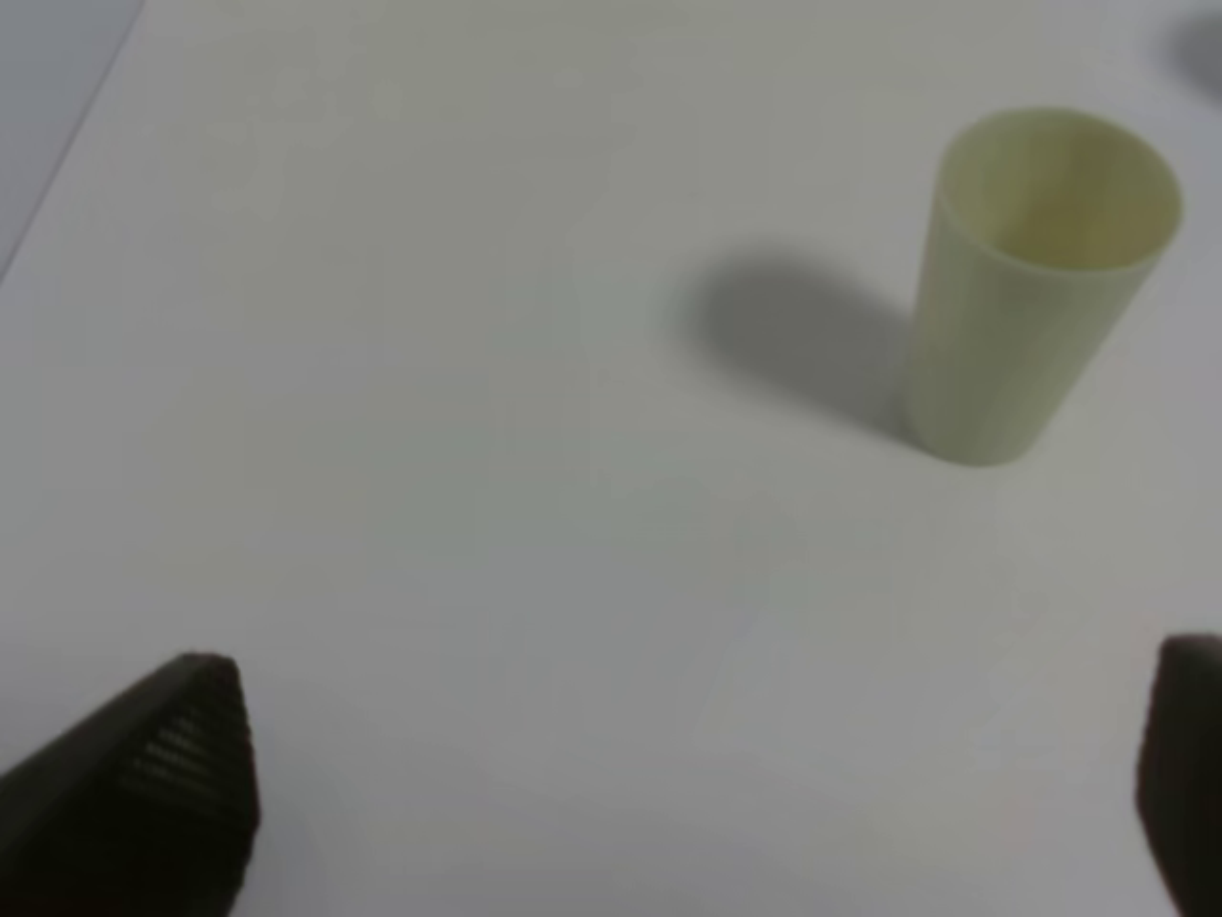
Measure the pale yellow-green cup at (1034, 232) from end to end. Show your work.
Actual size ~ 11.0 cm
Opposite edges: (907, 420), (1110, 121)
Apparent size = sqrt((1110 - 907)**2 + (420 - 121)**2) = 361 px
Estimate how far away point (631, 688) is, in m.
0.34
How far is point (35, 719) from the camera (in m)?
0.33
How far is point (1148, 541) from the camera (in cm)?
37.3
